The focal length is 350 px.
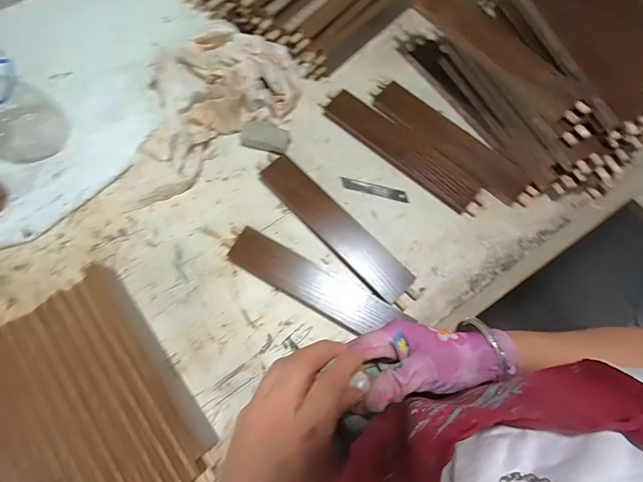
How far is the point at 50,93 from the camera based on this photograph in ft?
1.778

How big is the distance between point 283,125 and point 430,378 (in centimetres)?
41.4

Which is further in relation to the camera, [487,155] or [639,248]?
[639,248]

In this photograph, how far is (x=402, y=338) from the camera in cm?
28.8

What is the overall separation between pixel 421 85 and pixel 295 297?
0.385 m

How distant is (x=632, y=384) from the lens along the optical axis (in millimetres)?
209

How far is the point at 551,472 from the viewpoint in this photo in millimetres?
191

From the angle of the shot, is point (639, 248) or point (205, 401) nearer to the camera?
point (205, 401)

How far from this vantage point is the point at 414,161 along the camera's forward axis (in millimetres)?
506

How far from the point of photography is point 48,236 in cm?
48.2

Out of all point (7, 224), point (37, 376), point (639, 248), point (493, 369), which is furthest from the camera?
point (639, 248)

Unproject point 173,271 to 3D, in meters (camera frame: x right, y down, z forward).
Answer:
(-0.199, 0.041, 0.469)

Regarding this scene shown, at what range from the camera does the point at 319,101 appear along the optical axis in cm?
54.6

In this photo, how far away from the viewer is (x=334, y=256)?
47.6 cm

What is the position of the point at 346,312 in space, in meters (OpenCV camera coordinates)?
(0.032, 0.092, 0.448)

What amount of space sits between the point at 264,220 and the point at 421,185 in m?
0.231

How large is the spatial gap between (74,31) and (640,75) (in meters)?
0.850

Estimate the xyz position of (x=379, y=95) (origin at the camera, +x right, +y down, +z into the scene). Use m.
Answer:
(0.091, -0.227, 0.543)

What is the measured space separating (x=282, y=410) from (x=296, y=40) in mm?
528

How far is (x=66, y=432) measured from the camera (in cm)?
36.8

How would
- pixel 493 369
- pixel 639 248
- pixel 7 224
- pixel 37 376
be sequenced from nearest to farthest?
pixel 493 369 → pixel 37 376 → pixel 7 224 → pixel 639 248

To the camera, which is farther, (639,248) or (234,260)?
(639,248)

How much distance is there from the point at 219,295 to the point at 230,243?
7.0 cm
